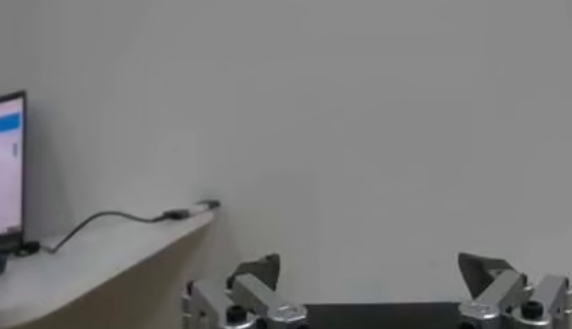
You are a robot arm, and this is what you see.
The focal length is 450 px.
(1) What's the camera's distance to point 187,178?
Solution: roughly 72.4 cm
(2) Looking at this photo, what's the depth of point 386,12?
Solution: roughly 59.7 cm
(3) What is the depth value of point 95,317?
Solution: roughly 81.8 cm
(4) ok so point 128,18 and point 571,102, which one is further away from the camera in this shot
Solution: point 128,18
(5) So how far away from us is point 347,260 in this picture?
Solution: roughly 66.5 cm
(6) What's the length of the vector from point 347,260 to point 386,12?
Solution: roughly 36.2 cm
